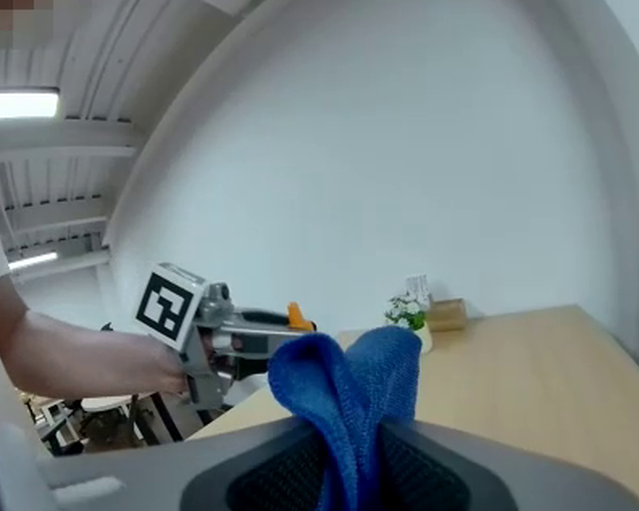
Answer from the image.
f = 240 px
depth at the blue cloth at x=338, y=453 (centimetres) = 7
the surface at x=428, y=120 z distance from camera (centimetres) = 81
relative depth the surface at x=179, y=232 wrt the surface at x=499, y=390 (centimetres) = 156
